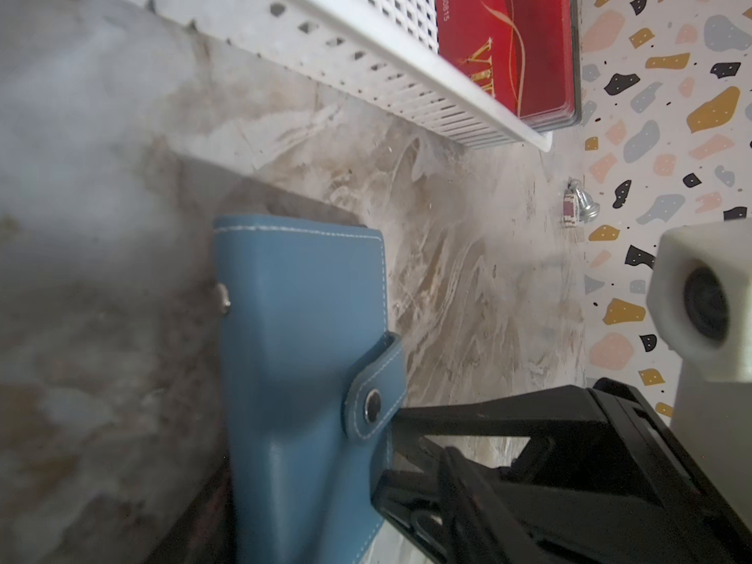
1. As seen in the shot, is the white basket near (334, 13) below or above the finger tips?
above
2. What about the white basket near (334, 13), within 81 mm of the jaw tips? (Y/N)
N
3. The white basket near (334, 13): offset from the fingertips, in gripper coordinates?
left: 1 mm; up: 100 mm; forward: 23 mm
